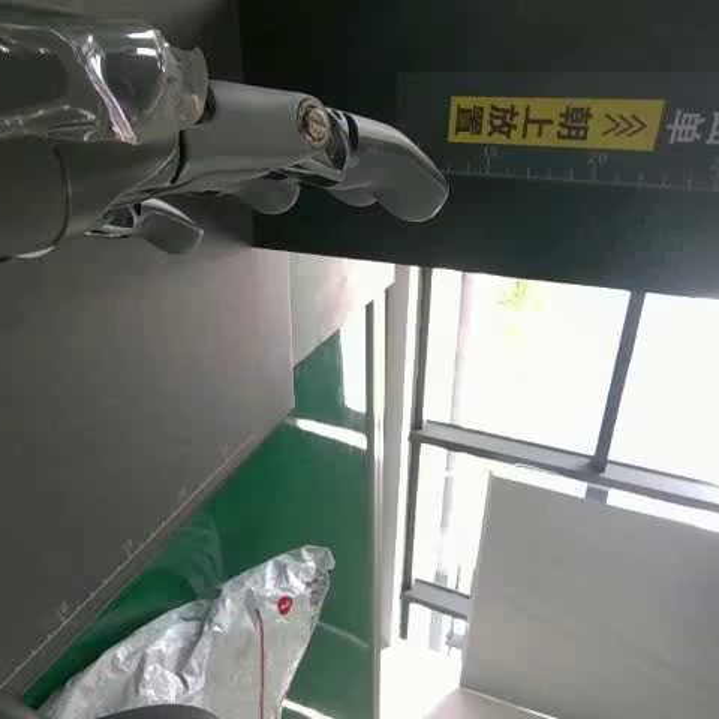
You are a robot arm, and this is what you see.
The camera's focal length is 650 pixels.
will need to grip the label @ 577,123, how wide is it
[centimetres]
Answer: About 2.3 cm, judging by the image.
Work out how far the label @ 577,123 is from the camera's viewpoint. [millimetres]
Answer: It's about 310 mm away.
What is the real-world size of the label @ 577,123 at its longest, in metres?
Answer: I'd guess 0.099 m.
